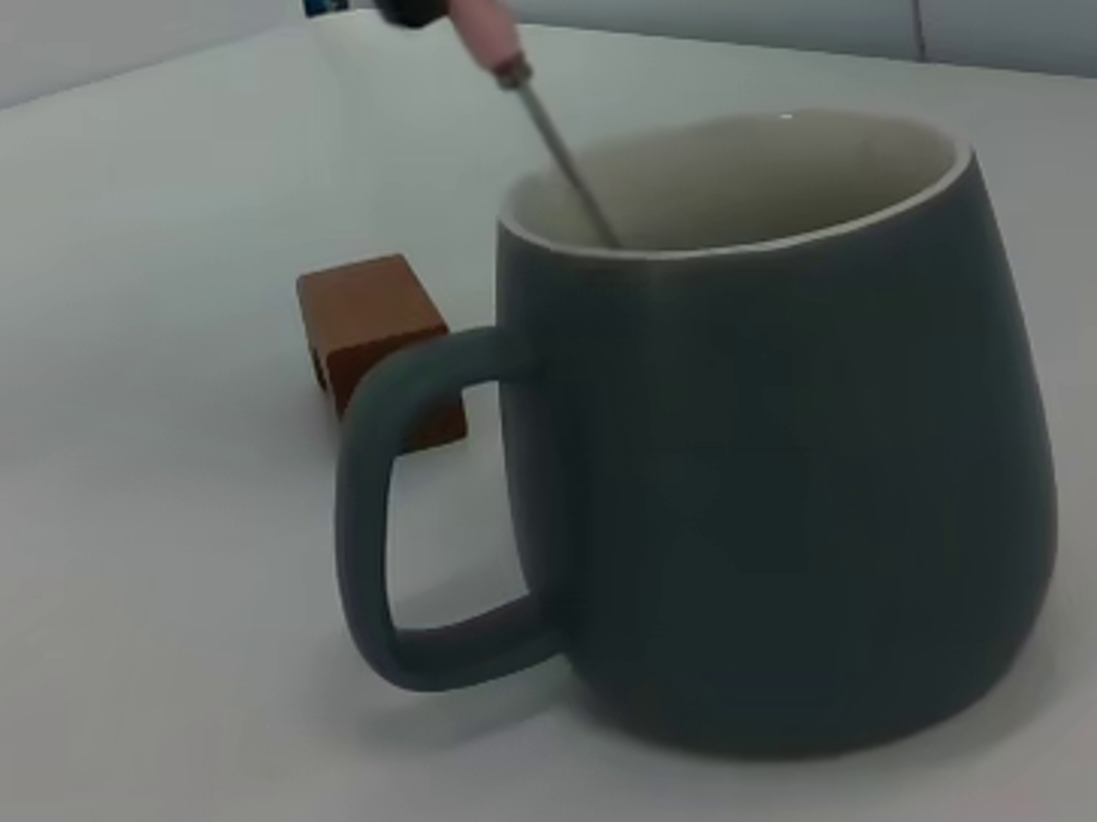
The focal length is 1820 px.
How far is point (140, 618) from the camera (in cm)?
37.7
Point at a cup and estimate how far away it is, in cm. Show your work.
Position in the image: (772, 412)
Opposite edges: (346, 433), (1044, 433)
Span in the image = 1044 - 346 = 698 px
Actual span ≈ 11.2 cm
Distance = focal length × actual span / span in the image = 1820 × 11.2 / 698 = 29.2 cm
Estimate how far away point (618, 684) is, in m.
0.300
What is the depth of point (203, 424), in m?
0.472
